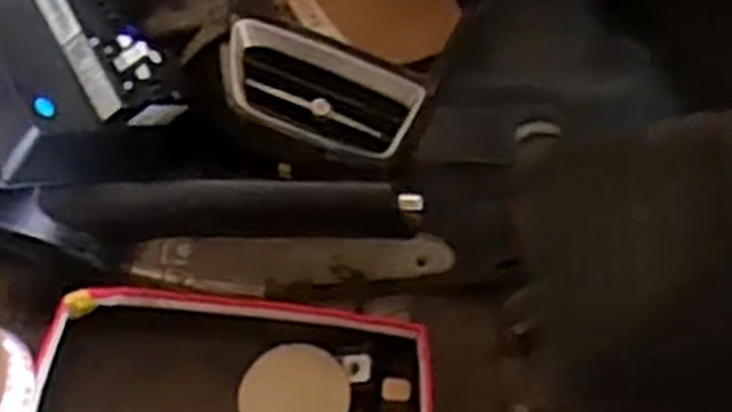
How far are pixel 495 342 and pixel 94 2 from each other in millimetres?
311

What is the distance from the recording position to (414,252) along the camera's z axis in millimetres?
633

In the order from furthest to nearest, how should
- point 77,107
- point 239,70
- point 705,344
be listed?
point 239,70 → point 77,107 → point 705,344

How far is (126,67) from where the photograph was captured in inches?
22.42

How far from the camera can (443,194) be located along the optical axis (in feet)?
2.277

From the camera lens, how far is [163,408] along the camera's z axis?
1.916 ft

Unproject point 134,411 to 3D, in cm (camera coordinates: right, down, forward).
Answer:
(-13.3, 11.8, 58.2)

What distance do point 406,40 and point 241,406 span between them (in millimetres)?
354

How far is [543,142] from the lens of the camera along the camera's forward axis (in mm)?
574

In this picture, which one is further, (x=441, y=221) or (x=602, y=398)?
(x=441, y=221)

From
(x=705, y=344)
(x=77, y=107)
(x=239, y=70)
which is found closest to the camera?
(x=705, y=344)

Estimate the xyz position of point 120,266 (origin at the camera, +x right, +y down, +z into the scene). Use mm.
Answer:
(-142, 35, 584)

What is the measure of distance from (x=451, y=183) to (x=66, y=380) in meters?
0.279

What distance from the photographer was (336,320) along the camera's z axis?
1.930ft

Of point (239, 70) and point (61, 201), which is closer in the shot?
point (61, 201)

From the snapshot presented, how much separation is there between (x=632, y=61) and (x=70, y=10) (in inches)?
18.38

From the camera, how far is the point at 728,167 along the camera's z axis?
0.457 metres

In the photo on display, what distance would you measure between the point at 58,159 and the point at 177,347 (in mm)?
129

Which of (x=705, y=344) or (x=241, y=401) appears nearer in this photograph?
(x=705, y=344)

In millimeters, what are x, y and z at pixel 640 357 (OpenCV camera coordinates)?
(142, 78, 518)

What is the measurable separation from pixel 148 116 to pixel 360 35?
9.89 inches

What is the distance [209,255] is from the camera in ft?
2.067

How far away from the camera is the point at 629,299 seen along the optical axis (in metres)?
0.498
